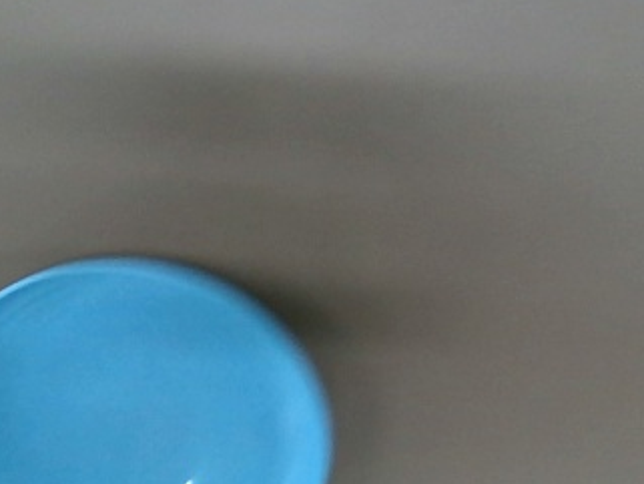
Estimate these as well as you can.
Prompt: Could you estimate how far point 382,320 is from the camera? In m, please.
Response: The camera is 0.384 metres from point 382,320.

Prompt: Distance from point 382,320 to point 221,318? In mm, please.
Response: Close to 79 millimetres.

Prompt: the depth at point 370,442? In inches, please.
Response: About 16.0 inches.

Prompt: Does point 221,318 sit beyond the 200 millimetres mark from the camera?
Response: yep

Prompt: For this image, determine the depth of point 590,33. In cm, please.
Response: It's 34.7 centimetres away.

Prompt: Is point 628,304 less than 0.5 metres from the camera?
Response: yep

